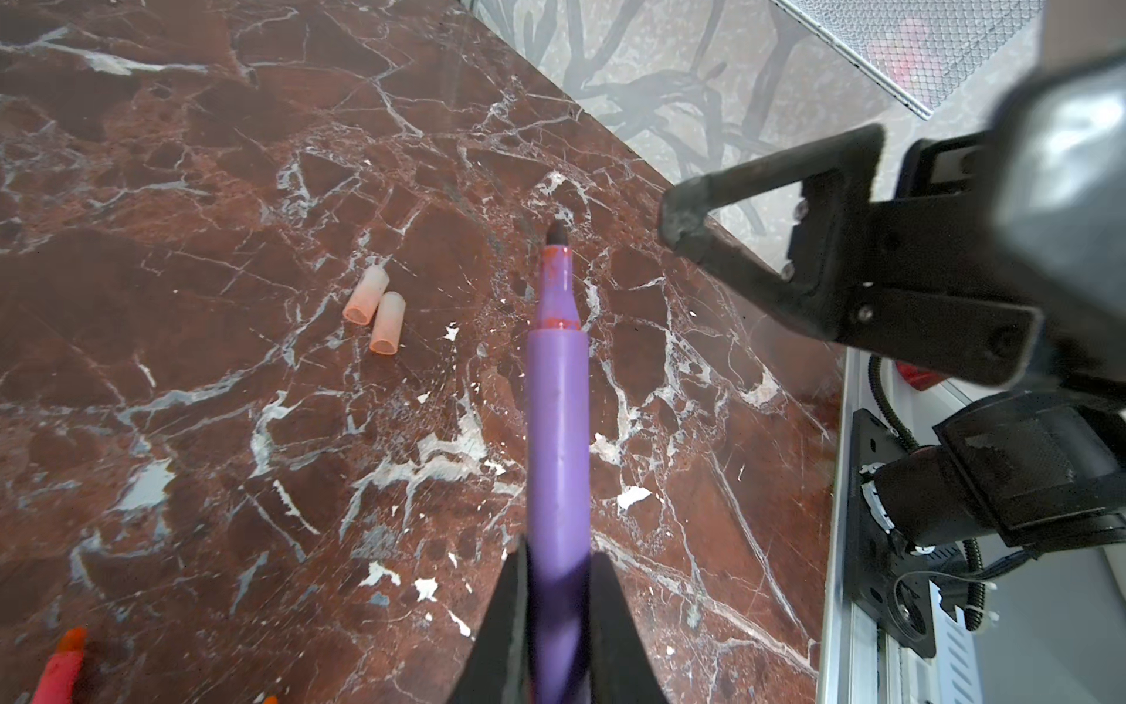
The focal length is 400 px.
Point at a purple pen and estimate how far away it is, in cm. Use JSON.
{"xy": [557, 338], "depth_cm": 9.1}
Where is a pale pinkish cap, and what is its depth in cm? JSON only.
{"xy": [361, 306], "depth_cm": 23.9}
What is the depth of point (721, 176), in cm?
12.1
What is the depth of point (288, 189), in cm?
27.9
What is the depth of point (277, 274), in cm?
24.1
